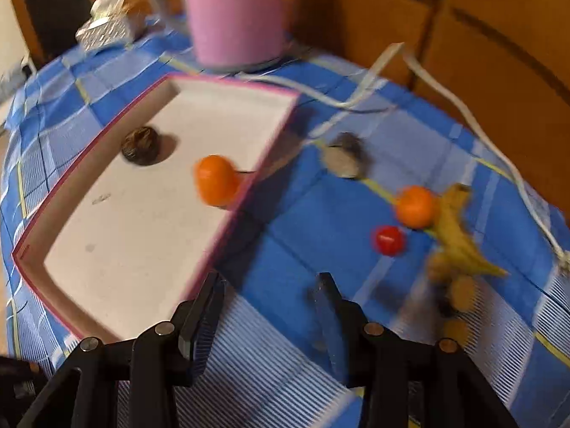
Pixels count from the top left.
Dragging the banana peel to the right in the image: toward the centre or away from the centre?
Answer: away from the centre
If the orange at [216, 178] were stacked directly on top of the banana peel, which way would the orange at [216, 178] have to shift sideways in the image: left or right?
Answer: right
